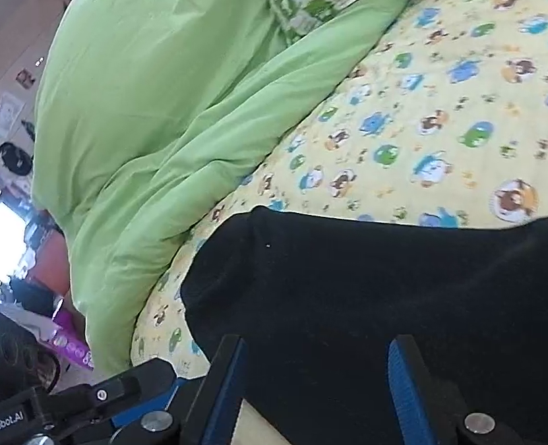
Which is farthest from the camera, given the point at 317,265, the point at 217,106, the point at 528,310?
the point at 217,106

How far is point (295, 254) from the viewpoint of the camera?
282mm

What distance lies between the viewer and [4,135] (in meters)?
2.486

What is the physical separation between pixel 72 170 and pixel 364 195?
570 mm

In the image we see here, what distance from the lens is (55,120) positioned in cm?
64.3

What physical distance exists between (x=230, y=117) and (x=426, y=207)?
0.333 metres

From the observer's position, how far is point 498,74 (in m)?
0.277

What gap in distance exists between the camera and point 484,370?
0.149 m

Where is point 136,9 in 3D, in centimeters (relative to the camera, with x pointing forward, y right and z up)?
(61.5, -25.0, 37.3)

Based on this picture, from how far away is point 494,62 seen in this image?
0.286 meters

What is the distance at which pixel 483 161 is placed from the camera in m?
0.246

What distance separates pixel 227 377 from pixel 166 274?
44.3 cm

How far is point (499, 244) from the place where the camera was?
17.8 centimetres

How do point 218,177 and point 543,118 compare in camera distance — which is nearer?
point 543,118

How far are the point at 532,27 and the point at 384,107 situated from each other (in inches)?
6.62

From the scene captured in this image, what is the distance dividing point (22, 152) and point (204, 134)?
2753 millimetres

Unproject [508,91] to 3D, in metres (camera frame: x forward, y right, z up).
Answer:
(0.261, 0.175, 0.103)

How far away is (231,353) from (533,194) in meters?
0.196

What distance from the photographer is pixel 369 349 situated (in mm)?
202

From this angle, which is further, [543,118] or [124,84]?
[124,84]

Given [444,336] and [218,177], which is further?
[218,177]

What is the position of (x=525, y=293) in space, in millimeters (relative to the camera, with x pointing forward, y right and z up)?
(150, 109, -30)

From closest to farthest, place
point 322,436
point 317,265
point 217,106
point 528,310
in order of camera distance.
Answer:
point 528,310, point 322,436, point 317,265, point 217,106
